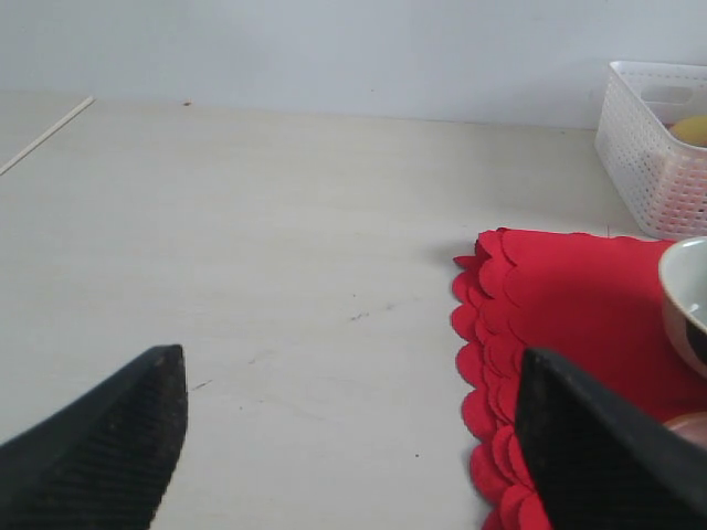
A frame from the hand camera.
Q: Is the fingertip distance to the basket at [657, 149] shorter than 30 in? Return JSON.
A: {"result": true}
